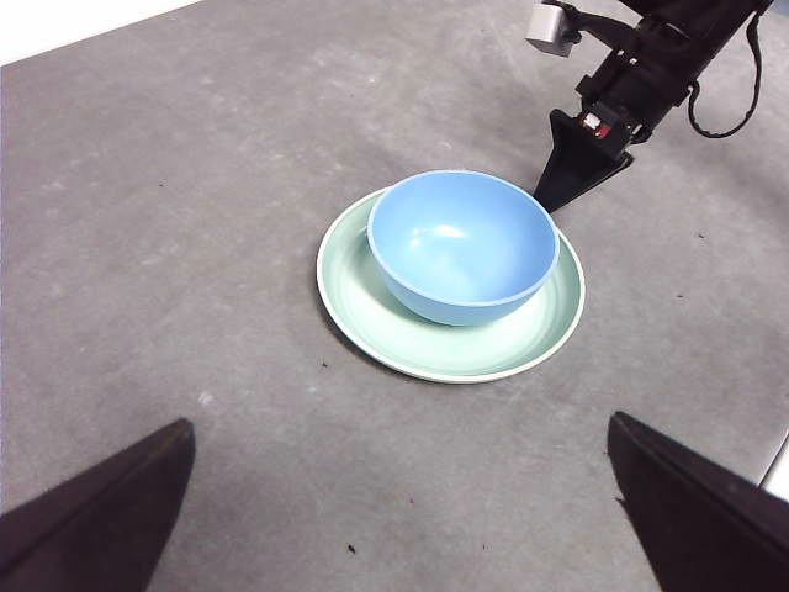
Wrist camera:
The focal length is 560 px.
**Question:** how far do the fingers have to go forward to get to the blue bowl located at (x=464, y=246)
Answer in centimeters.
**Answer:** roughly 34.1 centimeters

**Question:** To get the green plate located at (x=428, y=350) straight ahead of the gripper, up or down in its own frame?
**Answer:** down

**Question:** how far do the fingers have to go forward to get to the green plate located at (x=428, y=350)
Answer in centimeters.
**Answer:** roughly 25.2 centimeters

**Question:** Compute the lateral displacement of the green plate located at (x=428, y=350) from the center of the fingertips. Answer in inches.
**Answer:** right by 0.6 inches

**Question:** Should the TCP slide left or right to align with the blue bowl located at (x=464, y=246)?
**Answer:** right

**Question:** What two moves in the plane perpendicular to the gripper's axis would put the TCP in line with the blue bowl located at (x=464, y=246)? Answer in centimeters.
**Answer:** right by 4.9 centimeters / down by 5.1 centimeters

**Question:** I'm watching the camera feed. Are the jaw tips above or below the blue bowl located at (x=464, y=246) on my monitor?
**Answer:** below

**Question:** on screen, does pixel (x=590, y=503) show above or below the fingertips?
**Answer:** below

